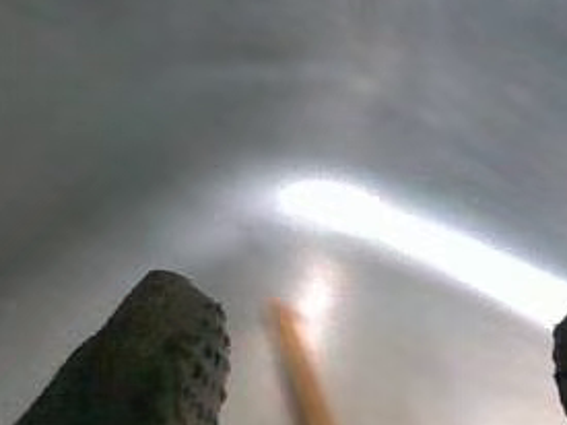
camera depth of the spot at pixel [444, 298]: 37.1 centimeters
the spot at pixel [215, 244] distance to camera: 37.4 centimeters
lens-to-spot at pixel [524, 287] distance: 36.8 centimeters
the spot at pixel [473, 110] z distance from camera: 35.7 centimeters
the spot at pixel [229, 260] z distance from camera: 37.7 centimeters
distance the spot at pixel [229, 260] to the spot at pixel [444, 298]: 9.9 centimeters
point-to-point distance the spot at pixel [473, 110]–the spot at pixel [431, 234]: 6.2 centimeters
sensor-to-spot at pixel [431, 234] distance: 38.2 centimeters
